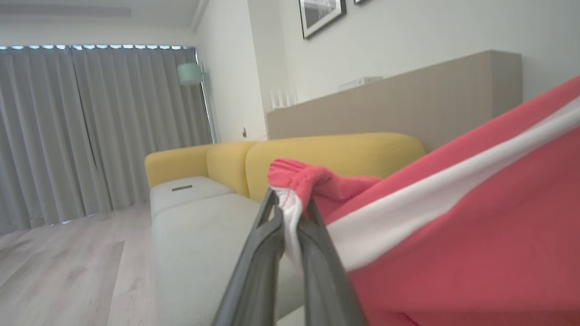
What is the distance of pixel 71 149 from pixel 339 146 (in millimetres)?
3424

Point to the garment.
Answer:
(466, 236)

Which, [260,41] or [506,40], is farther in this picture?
[260,41]

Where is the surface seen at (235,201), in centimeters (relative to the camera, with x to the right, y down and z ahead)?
(-31.7, 22.4, 141.2)

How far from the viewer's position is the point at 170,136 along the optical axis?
133.52 inches

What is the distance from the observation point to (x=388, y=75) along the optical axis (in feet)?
4.143

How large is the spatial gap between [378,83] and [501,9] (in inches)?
18.31

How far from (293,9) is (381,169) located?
5.349ft

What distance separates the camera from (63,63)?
9.027 ft

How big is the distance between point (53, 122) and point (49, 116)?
8.5 centimetres

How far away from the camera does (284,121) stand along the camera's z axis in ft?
5.680

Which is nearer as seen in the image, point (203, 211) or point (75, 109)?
point (203, 211)

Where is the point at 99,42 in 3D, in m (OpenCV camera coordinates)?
(-2.354, -1.498, 2.920)

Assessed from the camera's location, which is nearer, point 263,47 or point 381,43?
point 381,43

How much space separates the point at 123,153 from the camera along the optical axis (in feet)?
10.195

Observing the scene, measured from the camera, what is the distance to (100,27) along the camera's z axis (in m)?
2.914

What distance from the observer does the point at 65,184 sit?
2.789 meters

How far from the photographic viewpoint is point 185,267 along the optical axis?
0.733 m
